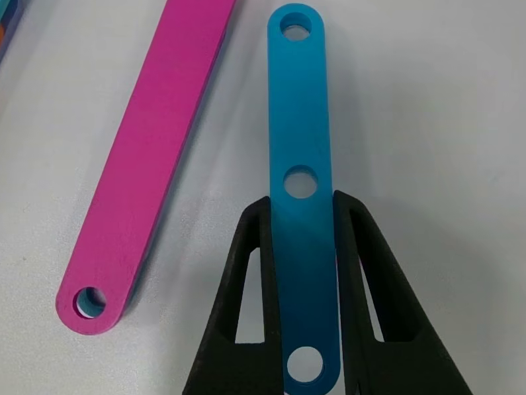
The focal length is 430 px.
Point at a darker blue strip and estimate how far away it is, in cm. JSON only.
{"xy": [298, 118], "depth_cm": 13.2}
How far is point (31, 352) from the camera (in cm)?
13.7
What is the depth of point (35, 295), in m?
0.139
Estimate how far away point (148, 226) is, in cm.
12.9
